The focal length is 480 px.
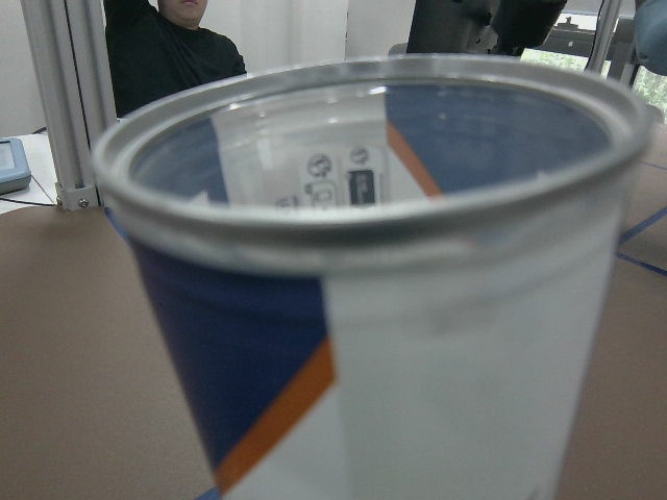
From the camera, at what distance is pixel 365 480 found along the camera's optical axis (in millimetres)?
103

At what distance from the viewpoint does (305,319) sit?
93mm

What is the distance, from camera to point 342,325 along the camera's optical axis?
9.4cm

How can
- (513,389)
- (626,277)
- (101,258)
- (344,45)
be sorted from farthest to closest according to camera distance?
1. (344,45)
2. (626,277)
3. (101,258)
4. (513,389)

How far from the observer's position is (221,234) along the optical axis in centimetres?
9.5

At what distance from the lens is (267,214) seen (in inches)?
3.67

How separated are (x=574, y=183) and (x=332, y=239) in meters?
0.092

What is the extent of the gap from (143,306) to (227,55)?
1279mm

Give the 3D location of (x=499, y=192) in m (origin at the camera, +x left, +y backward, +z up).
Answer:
(-0.041, -0.118, 0.015)

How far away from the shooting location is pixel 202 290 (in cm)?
9.8

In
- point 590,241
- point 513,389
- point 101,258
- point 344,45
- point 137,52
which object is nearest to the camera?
point 513,389

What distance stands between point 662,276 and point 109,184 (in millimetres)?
522

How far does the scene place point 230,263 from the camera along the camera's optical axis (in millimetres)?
94

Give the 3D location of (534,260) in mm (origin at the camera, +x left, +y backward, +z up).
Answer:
(-50, -120, -2)

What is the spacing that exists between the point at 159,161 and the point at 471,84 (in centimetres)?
12.7

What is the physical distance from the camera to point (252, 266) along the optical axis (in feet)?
0.302

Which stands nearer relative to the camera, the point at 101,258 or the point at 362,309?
the point at 362,309

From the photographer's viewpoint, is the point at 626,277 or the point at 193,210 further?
the point at 626,277

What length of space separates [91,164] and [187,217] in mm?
465

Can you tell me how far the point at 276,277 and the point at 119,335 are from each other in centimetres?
29.8

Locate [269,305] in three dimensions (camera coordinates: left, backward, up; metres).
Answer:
(0.012, -0.093, -0.010)

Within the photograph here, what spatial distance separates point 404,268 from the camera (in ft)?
0.307

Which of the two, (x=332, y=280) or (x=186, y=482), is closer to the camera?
(x=332, y=280)
